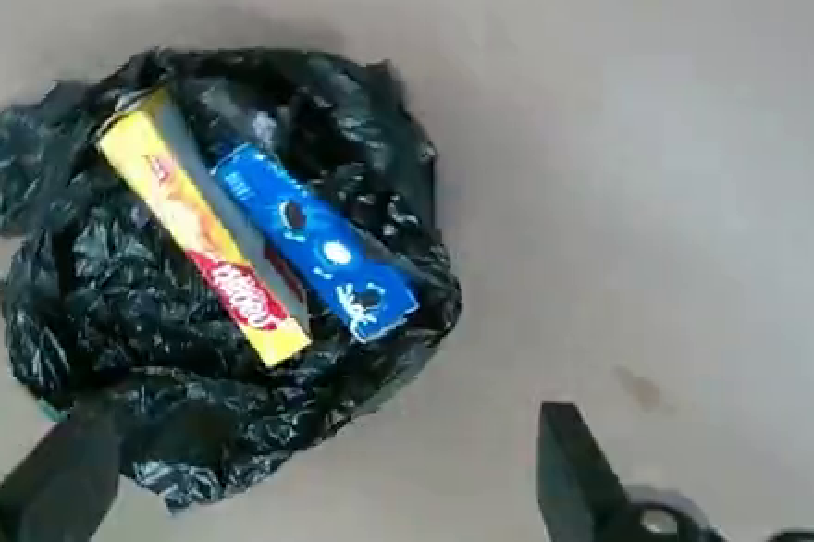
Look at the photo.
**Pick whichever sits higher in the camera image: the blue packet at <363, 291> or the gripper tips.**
the blue packet at <363, 291>

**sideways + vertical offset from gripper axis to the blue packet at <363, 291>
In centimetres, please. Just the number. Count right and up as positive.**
(-0.2, -7.7)

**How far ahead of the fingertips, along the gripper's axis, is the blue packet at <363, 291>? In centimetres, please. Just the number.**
36.4

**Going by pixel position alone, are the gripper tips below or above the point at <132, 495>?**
above

